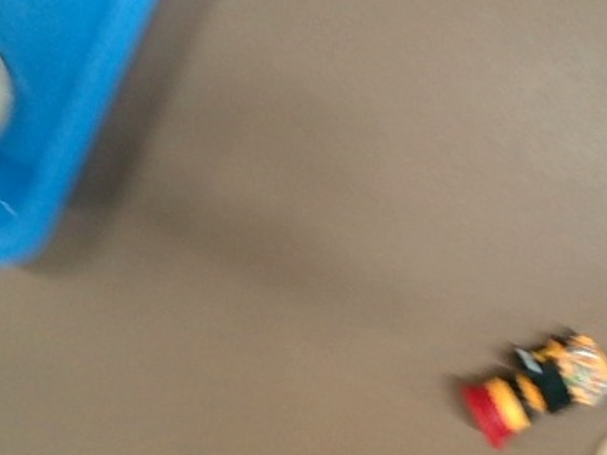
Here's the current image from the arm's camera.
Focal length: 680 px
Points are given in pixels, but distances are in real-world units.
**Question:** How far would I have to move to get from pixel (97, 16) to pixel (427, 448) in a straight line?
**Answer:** 29.7 cm.

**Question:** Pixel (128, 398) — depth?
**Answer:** 40.8 cm.

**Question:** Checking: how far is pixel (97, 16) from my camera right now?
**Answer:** 36.7 cm.

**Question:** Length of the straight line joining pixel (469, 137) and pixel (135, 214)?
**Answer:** 18.6 cm.

